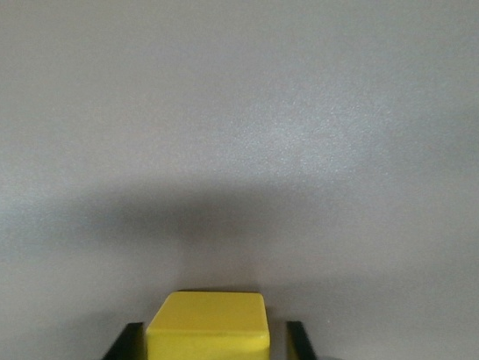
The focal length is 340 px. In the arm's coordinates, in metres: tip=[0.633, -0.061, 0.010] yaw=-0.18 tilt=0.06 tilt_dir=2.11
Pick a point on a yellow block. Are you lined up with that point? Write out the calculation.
Yellow block: pixel (207, 352)
Going straight down, the gripper lands at: (214, 335)
Gap right in the picture ≈ 0.000 m
Gap up in the picture ≈ 0.008 m (as if seen from straight overhead; perspective puts the point's pixel below the landing spot)
Picture right, in the arm's axes = (cos(yaw), sin(yaw)) = (cos(-0.18), sin(-0.18)) = (0.984, -0.179)
Picture up, in the arm's axes = (-sin(yaw), cos(yaw)) = (0.179, 0.984)
Move = gap right * picture right + gap up * picture up = 0.000 * (0.984, -0.179) + 0.008 * (0.179, 0.984) = (0.001, 0.008) m
Goal = tip + move = (0.633, -0.061) + (0.001, 0.008) = (0.634, -0.053) m
Length of the move = sqrt(0.001^2 + 0.008^2) = 0.008 m
Lined up (within 0.02 m)? 0.008 < 0.02, so yes
